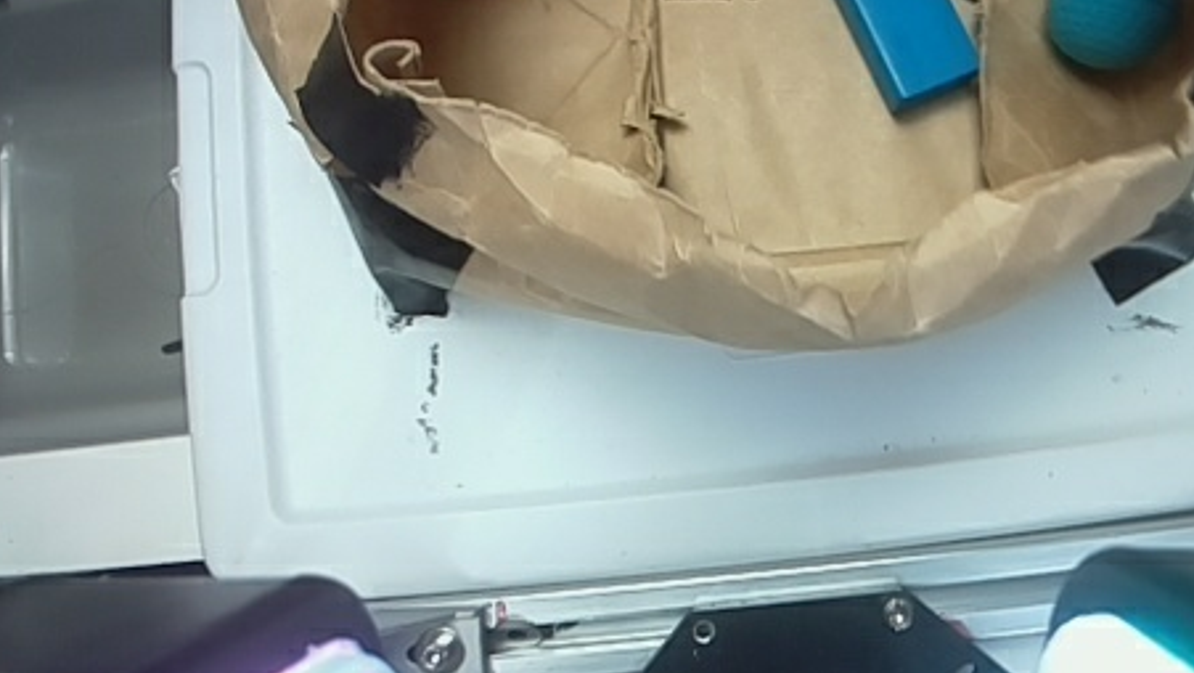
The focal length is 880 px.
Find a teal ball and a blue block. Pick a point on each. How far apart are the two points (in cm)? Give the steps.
Teal ball: pixel (1113, 3), depth ≈ 25.4 cm
Blue block: pixel (896, 3), depth ≈ 27.3 cm
Offset in the image plane ≈ 6.1 cm
Depth offset = 27.3 - 25.4 = 1.9 cm
Total distance = sqrt(offset in the image plane^2 + depth offset^2) = sqrt(6.1^2 + 1.9^2) = 6.4 cm
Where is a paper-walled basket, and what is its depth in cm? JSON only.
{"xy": [761, 271], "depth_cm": 15.6}
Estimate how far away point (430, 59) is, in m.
0.297
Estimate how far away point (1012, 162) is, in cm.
27.2
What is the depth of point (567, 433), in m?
0.285
